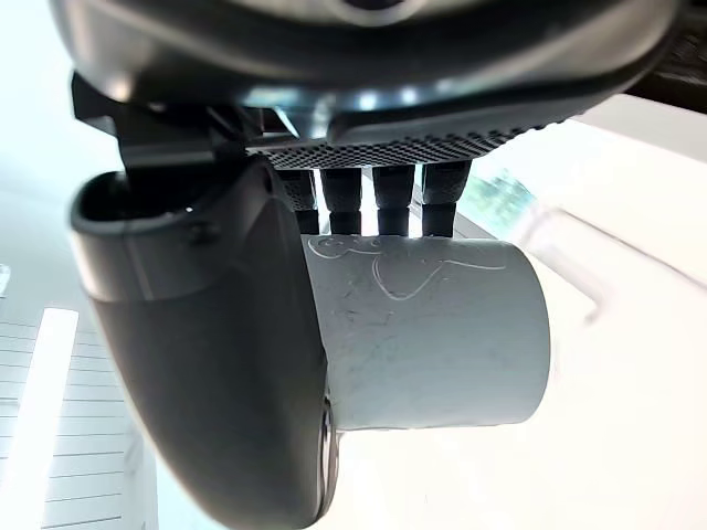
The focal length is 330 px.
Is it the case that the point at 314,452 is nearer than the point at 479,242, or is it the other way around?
the point at 314,452

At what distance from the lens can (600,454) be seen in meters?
0.73

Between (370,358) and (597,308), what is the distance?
2.996ft

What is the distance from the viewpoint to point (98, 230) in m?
0.04

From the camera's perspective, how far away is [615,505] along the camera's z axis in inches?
27.19

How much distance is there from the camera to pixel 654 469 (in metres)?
0.66

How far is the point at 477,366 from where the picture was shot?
0.10 m

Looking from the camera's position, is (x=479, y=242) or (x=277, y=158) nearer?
(x=277, y=158)

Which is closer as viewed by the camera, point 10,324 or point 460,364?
point 460,364

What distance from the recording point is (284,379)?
0.199 feet

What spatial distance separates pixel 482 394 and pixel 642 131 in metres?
0.39

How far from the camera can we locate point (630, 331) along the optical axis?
0.76m

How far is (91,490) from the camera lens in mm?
1437

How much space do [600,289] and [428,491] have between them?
0.76 meters

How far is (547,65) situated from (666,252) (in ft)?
2.85

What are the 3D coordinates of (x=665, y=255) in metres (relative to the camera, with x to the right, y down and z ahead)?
(0.639, -0.031, 0.691)

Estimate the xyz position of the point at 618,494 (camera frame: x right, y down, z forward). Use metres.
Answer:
(0.546, 0.475, 0.694)

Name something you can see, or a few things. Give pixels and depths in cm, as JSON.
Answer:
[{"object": "cup", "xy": [430, 332], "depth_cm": 9.6}]
